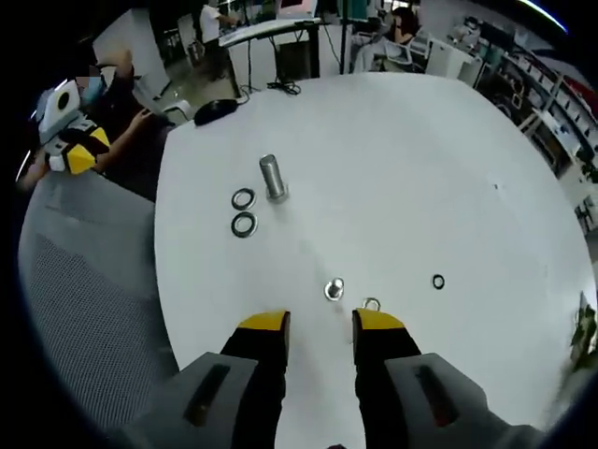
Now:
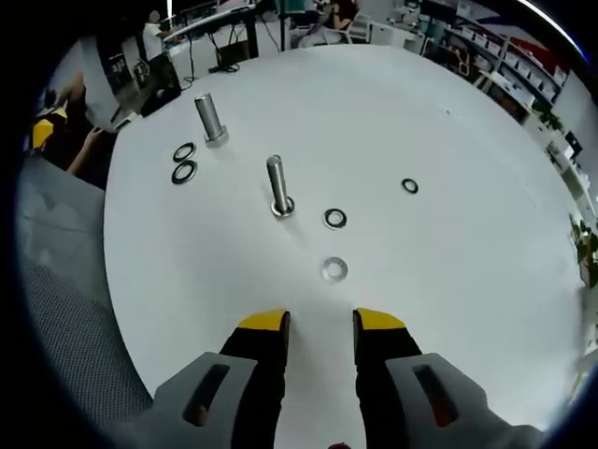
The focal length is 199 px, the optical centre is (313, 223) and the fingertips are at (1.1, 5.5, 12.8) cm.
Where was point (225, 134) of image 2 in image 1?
[286, 192]
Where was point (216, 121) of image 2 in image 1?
[279, 182]
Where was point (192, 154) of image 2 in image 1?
[252, 205]
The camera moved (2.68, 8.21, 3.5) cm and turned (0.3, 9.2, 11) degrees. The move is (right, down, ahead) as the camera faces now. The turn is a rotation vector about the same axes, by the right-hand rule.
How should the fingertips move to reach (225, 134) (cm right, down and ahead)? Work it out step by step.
Match in image 1: (286, 192)
Lens distortion: too large to triangulate
Depth ≈ 20.6 cm
Right of the camera ≈ -10.6 cm
Down from the camera ≈ -10.8 cm
From the fingertips = (right, down, depth) - fingertips = (-10.6, -10.8, 20.6) - (1.1, 5.5, 12.8) = (-11.7, -16.3, 7.8) cm
Would closing now pinch that exact spot? no
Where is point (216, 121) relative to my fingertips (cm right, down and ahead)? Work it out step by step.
Match in image 1: (279, 182)
Lens distortion: too large to triangulate
Depth ≈ 18.5 cm
Right of the camera ≈ -11.1 cm
Down from the camera ≈ -11.7 cm
From the fingertips = (right, down, depth) - fingertips = (-11.1, -11.7, 18.5) - (1.1, 5.5, 12.8) = (-12.2, -17.2, 5.7) cm
Would closing now pinch that exact spot? no
